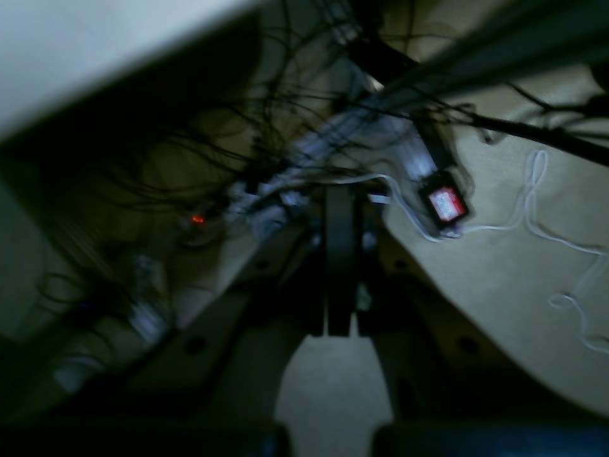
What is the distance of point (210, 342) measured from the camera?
6.4cm

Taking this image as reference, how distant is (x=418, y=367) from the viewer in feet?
0.22

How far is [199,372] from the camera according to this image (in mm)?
58

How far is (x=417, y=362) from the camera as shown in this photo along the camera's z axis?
0.07 meters

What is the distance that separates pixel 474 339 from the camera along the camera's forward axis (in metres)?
0.06

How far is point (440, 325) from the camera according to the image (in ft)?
0.21

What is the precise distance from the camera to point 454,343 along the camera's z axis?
0.06 metres
